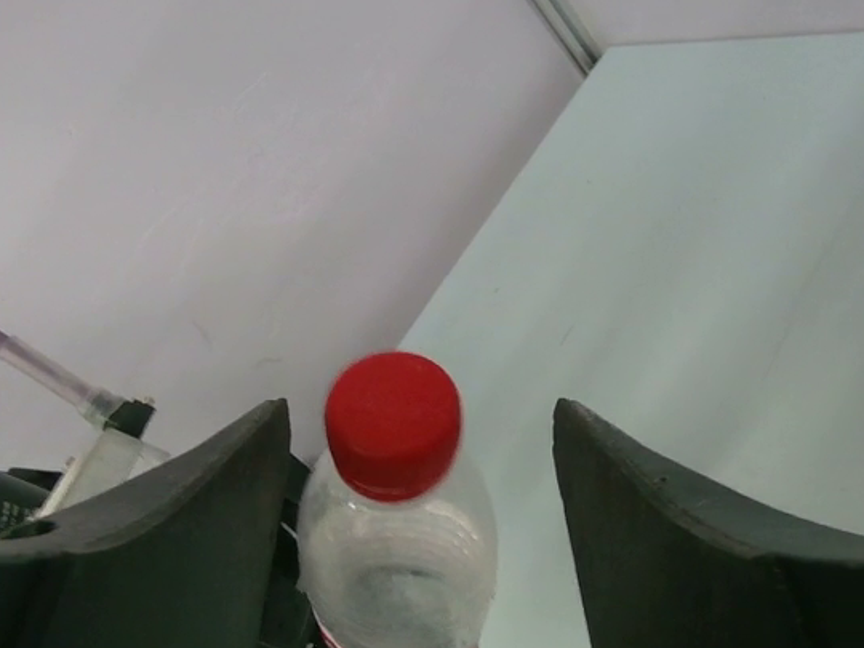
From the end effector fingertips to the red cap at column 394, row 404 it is 0.8 centimetres.
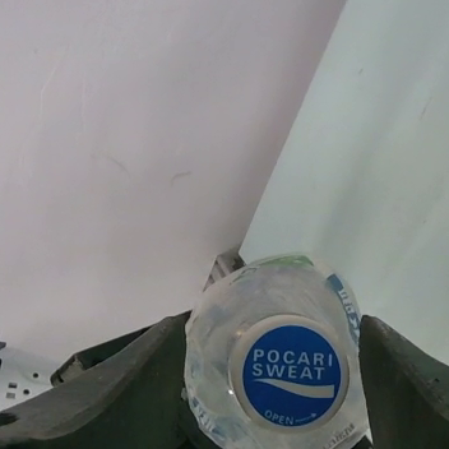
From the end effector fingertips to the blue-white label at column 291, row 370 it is 1.9 centimetres.
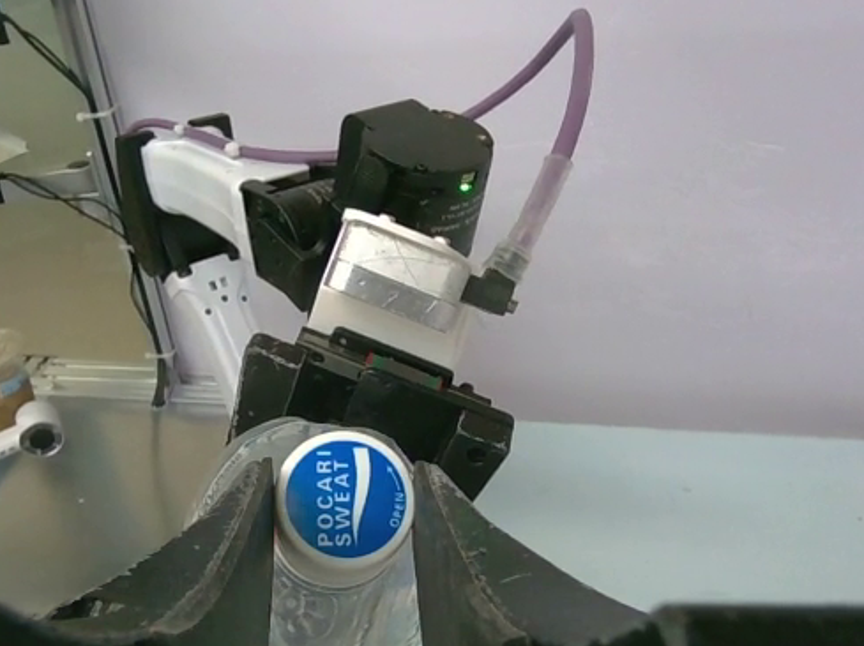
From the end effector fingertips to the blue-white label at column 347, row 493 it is 0.9 centimetres.
